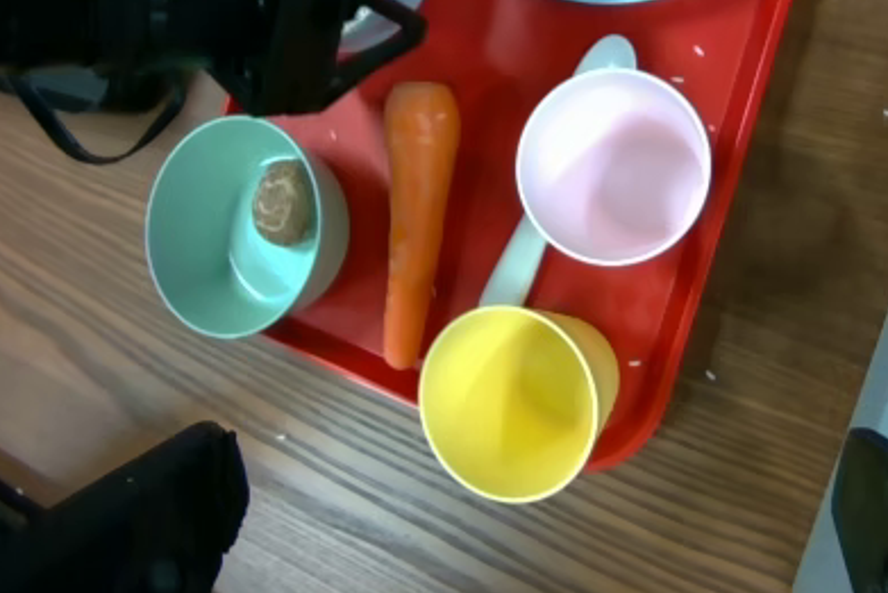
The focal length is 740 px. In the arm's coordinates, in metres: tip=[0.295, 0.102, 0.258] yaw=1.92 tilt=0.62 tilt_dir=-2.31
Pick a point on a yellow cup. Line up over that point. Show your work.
Yellow cup: pixel (521, 366)
Going straight down, the gripper lands at: (711, 324)
Offset right in the picture ≈ -0.090 m
Offset up in the picture ≈ -0.022 m
Picture right, in the arm's axes = (cos(yaw), sin(yaw)) = (cos(1.92), sin(1.92)) = (-0.342, 0.940)
Picture up, in the arm's axes = (-sin(yaw), cos(yaw)) = (-0.940, -0.342)
Move = offset right * picture right + offset up * picture up = -0.090 * (-0.342, 0.940) + (-0.022) * (-0.940, -0.342) = (0.051, -0.077) m
Goal = tip + move = (0.295, 0.102) + (0.051, -0.077) = (0.346, 0.025) m
Length of the move = sqrt(0.051^2 + (-0.077)^2) = 0.092 m
Lined up to begin with (within 0.02 m)? 0.092 >= 0.02, so no
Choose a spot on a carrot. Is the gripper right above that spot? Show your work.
Carrot: pixel (425, 123)
Going straight down, the gripper lands at: (711, 324)
Offset right in the picture ≈ -0.134 m
Offset up in the picture ≈ 0.098 m
Picture right, in the arm's axes = (cos(yaw), sin(yaw)) = (cos(1.92), sin(1.92)) = (-0.342, 0.940)
Picture up, in the arm's axes = (-sin(yaw), cos(yaw)) = (-0.940, -0.342)
Move = offset right * picture right + offset up * picture up = -0.134 * (-0.342, 0.940) + 0.098 * (-0.940, -0.342) = (-0.046, -0.159) m
Goal = tip + move = (0.295, 0.102) + (-0.046, -0.159) = (0.249, -0.057) m
Length of the move = sqrt((-0.046)^2 + (-0.159)^2) = 0.166 m
Lined up (within 0.02 m)? 0.166 >= 0.02, so no
